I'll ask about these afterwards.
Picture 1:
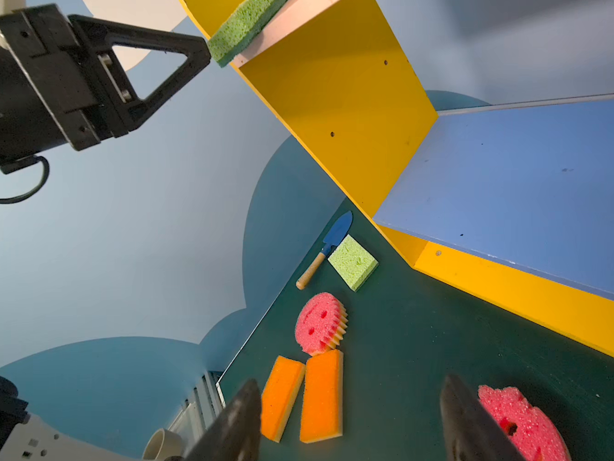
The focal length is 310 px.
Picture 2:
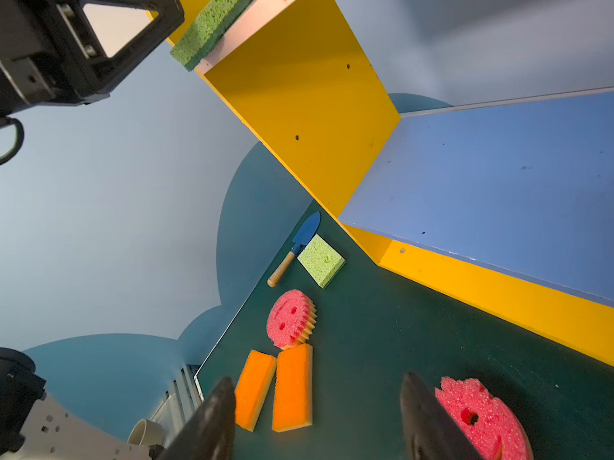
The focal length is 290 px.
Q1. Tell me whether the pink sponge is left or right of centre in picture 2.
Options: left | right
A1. right

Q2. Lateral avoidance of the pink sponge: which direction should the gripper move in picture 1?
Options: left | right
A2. left

